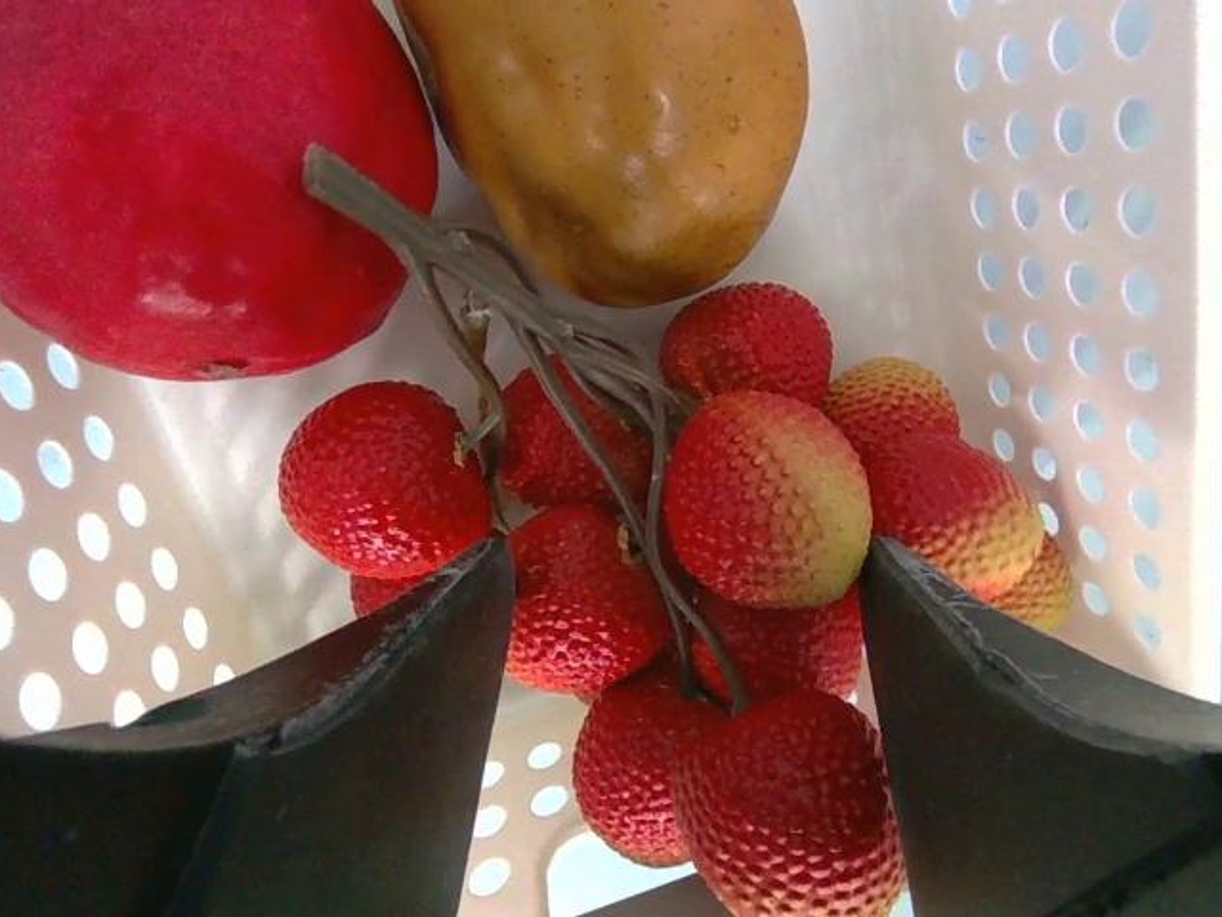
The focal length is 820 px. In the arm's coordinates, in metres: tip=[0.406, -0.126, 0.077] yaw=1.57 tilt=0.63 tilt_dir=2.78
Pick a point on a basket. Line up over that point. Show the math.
Basket: pixel (997, 234)
Going straight down, the gripper lands at: (688, 564)
Gap right in the image ~ 0.081 m
Gap up in the image ~ 0.057 m
Image right, in the arm's axes = (cos(yaw), sin(yaw)) = (cos(1.57), sin(1.57)) = (0.001, 1.000)
Image up, in the arm's axes = (-sin(yaw), cos(yaw)) = (-1.000, 0.001)
Move = gap right * image right + gap up * image up = 0.081 * (0.001, 1.000) + 0.057 * (-1.000, 0.001) = (-0.057, 0.081) m
New position = tip + move = (0.406, -0.126) + (-0.057, 0.081) = (0.349, -0.045) m
Length of the move = sqrt((-0.057)**2 + 0.081**2) = 0.099 m
Lined up already (within 0.02 m)? 0.099 >= 0.02, so no
